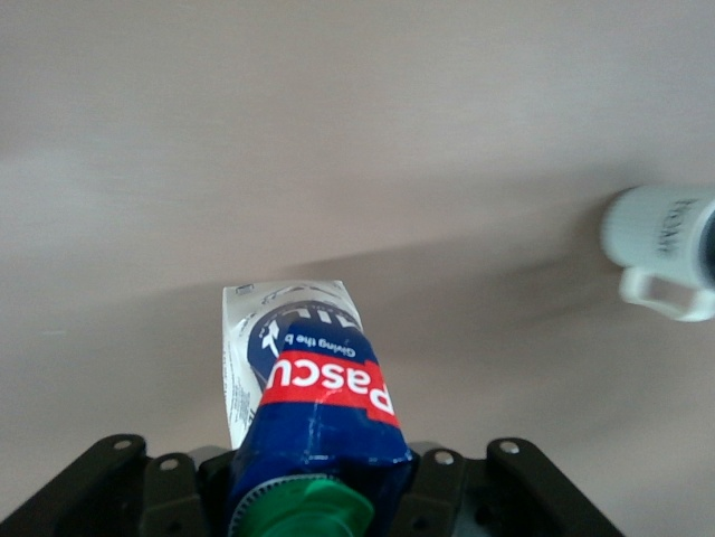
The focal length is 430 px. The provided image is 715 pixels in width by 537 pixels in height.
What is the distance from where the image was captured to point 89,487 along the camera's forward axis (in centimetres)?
10.0

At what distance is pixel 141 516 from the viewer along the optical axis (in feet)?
0.300

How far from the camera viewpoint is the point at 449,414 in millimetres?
412

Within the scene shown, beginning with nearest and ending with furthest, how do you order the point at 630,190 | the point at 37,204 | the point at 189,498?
the point at 189,498 → the point at 37,204 → the point at 630,190

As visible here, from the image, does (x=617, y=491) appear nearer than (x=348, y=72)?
No

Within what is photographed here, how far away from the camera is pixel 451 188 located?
36.2cm

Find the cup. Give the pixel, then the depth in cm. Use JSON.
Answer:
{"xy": [661, 241], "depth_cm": 33.7}

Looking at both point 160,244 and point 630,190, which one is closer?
point 160,244

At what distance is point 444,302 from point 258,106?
0.222m

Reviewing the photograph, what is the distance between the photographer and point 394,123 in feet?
1.127

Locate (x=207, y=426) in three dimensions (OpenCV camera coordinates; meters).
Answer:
(-0.134, 0.134, 0.376)

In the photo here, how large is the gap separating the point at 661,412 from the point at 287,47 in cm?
50.5

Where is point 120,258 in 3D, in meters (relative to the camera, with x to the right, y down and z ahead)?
(-0.187, -0.011, 0.333)

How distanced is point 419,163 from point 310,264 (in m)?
0.122

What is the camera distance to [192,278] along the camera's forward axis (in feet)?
1.133

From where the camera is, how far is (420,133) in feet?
1.143

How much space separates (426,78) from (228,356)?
0.265m

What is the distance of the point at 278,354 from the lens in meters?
0.146
